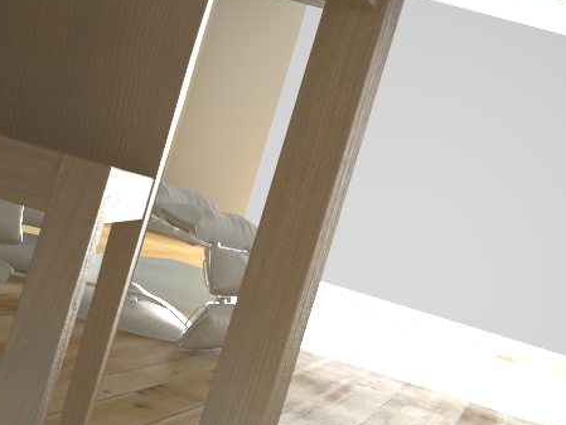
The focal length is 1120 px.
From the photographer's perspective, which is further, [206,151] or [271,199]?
[206,151]

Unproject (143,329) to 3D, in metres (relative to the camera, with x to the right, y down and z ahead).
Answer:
(-0.39, 0.33, 3.20)

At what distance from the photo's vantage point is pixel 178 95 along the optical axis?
131cm

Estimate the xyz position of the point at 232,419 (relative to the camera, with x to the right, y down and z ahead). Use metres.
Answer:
(-0.04, 0.18, 0.95)

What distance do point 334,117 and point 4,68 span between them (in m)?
0.52

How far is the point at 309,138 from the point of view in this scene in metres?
0.95

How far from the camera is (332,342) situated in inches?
177

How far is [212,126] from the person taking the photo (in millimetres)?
9370

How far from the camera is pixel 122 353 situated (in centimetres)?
278

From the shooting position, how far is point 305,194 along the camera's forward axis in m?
0.95

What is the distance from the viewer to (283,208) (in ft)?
3.14

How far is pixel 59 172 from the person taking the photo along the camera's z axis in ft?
3.02

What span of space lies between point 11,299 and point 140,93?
6.51 ft

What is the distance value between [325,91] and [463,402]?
2.94 m

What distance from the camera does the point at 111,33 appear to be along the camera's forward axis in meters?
1.31

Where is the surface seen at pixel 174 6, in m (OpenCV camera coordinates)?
(-0.12, -0.24, 1.31)

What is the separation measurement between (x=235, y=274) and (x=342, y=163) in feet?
7.10

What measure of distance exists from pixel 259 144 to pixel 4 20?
7.97 metres

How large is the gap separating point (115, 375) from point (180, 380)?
8.4 inches
